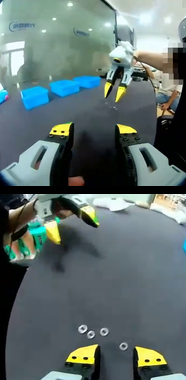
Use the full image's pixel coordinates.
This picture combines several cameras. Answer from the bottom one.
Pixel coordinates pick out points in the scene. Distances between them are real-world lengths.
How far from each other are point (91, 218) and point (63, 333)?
7.44 inches

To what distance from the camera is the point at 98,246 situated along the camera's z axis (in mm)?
228

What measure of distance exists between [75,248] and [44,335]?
0.555 ft

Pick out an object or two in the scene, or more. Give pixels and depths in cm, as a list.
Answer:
- dark grey table (128, 266): 19.6 cm

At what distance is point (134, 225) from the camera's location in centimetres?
28.7

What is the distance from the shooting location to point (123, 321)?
14.4 centimetres

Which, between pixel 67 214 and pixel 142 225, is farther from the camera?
pixel 142 225

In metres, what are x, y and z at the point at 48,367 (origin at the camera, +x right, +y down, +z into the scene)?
(-0.062, 0.098, 0.114)

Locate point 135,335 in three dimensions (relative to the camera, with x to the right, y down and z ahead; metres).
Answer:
(0.053, 0.063, 0.132)

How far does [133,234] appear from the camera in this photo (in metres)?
0.259

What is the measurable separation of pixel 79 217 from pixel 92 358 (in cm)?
24.0

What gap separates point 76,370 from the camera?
0.063 metres

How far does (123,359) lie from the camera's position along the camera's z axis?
0.117 meters

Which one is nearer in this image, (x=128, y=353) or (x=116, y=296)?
(x=128, y=353)

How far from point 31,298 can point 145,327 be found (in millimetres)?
175

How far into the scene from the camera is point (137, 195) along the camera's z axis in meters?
1.106

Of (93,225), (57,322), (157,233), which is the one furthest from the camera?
(157,233)

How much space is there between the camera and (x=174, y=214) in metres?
0.346
